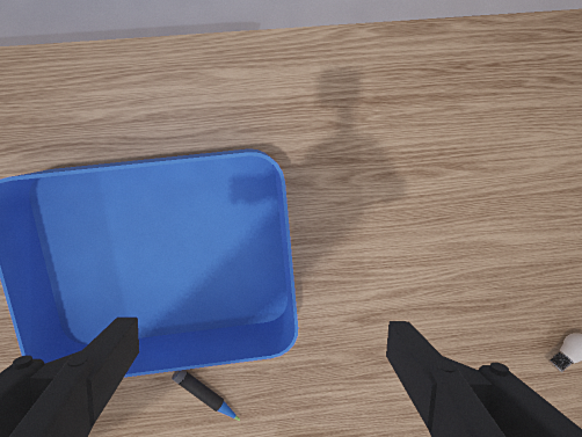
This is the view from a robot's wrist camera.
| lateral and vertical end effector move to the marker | 6.7 centimetres to the left; 19.0 centimetres down. |
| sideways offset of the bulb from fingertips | 33.8 centimetres to the right. |
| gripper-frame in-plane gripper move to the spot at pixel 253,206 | 1.2 centimetres to the left; 1.1 centimetres up. |
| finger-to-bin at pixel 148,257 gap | 25.7 centimetres. |
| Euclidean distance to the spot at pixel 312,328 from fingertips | 27.7 centimetres. |
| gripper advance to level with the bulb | 23.9 centimetres. |
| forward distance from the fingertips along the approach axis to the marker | 22.3 centimetres. |
